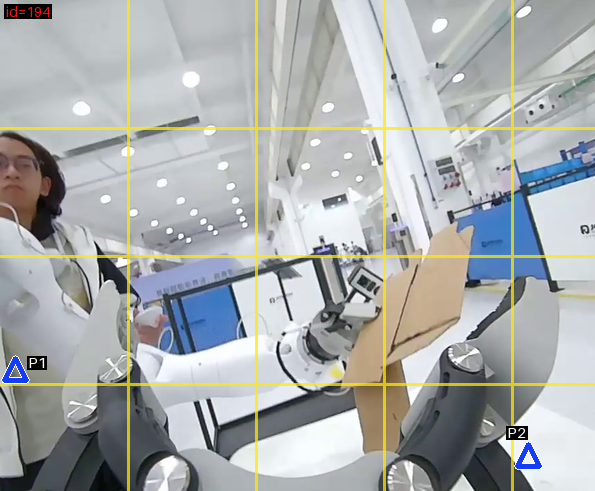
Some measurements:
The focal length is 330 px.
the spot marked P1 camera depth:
0.70 m
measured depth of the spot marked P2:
0.45 m
